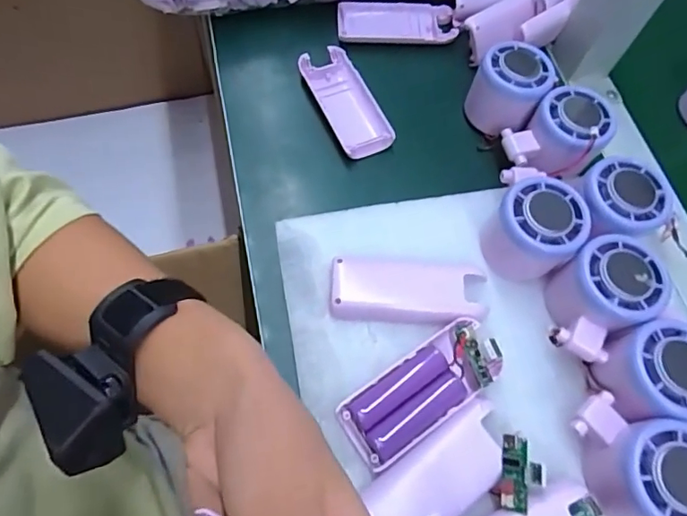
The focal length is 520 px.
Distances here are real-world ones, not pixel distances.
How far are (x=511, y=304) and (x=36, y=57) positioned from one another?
72.0cm

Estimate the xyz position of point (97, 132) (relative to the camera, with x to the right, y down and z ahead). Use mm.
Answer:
(-406, -208, 840)

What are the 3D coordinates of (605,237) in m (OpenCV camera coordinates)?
(0.163, -0.013, 0.325)

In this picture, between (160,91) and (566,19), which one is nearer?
(566,19)

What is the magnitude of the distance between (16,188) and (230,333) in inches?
5.95

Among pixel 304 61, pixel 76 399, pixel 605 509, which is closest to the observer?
pixel 76 399

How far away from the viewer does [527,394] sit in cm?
34.2

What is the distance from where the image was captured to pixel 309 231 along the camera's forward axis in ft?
1.23

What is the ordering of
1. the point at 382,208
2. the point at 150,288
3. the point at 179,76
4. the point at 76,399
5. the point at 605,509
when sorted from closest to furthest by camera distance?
the point at 76,399 → the point at 150,288 → the point at 605,509 → the point at 382,208 → the point at 179,76

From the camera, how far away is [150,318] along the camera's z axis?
25.7 centimetres

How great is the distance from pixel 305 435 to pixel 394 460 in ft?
0.38

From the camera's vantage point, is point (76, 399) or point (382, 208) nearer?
point (76, 399)

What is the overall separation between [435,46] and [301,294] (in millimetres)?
263

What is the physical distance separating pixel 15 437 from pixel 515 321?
1.044ft

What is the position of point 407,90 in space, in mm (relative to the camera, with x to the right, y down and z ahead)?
(56, -149, 449)

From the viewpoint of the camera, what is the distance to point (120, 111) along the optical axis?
2.720 feet

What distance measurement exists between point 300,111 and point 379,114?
67 mm

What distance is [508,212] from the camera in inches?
13.03

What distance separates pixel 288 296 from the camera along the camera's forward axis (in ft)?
1.16

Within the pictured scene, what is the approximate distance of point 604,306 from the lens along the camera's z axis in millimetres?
313

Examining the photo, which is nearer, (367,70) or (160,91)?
(367,70)

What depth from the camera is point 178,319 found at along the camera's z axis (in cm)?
26.2

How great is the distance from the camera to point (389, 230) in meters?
0.38
